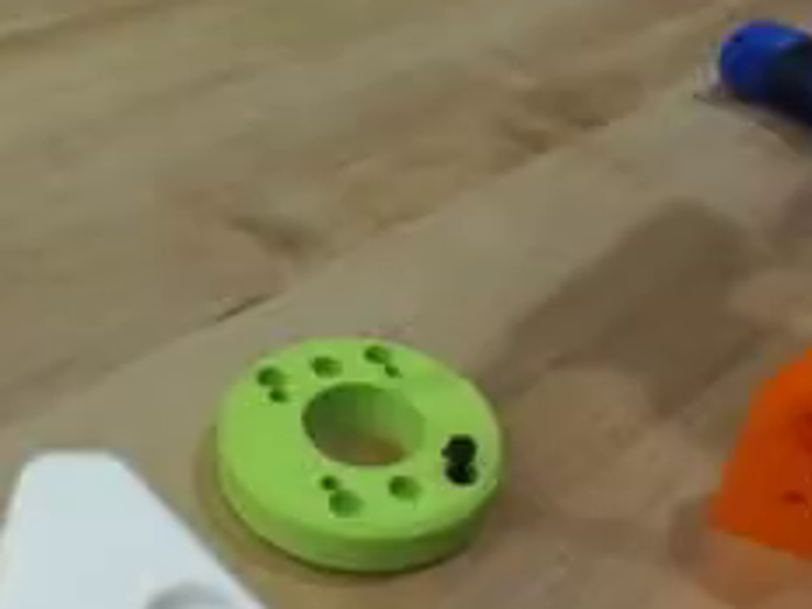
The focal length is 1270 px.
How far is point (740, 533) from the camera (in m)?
0.40
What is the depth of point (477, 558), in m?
0.38
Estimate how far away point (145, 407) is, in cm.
41.6
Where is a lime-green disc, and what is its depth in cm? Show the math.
Location: (362, 442)
Endpoints: (218, 456), (502, 456)
Size in the image = 502 - 218 = 284 px
Real size ~ 8.6 cm
Depth = focal length * real size / size in the image = 1270 * 8.6 / 284 = 38.5 cm
